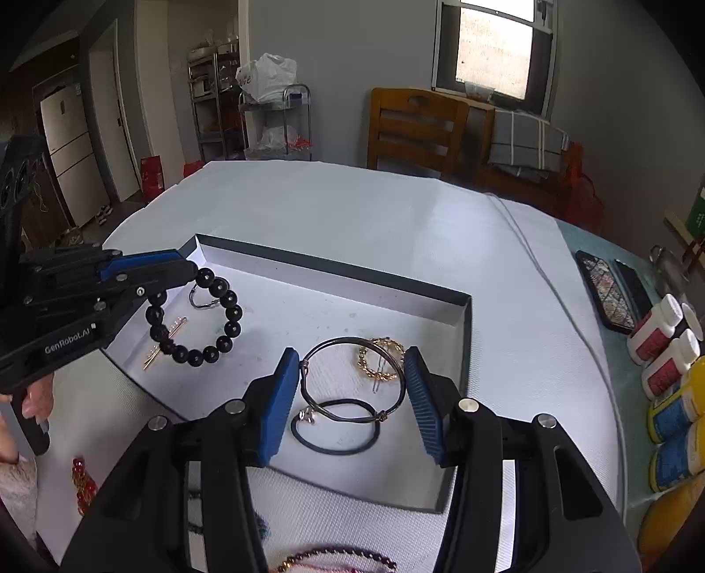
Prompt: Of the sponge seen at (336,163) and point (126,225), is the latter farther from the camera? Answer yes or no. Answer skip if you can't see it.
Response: skip

Prompt: Where in the image can you see a gold hairpin? Answer skip if you can't see it.
Response: (176,327)

Prompt: Tell me the distance from the camera to point (404,433). Use centimeters.
Response: 17.1 cm

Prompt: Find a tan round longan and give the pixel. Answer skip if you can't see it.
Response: skip

